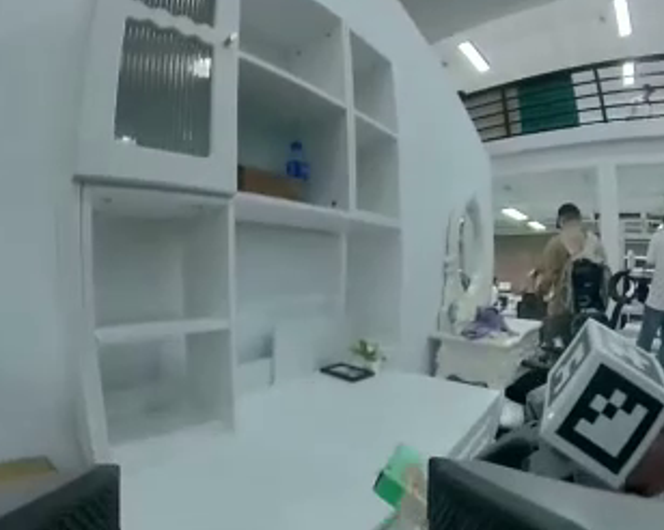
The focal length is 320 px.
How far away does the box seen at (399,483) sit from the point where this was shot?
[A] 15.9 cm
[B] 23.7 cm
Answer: B
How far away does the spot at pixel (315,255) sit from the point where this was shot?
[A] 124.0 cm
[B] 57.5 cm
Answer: A
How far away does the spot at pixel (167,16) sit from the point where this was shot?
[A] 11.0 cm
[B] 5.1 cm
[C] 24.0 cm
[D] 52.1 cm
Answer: D
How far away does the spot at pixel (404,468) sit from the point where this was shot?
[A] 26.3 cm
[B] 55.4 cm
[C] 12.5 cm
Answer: A
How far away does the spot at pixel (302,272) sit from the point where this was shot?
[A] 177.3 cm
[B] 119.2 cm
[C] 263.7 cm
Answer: B
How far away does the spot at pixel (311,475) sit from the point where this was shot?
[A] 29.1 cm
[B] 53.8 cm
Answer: B
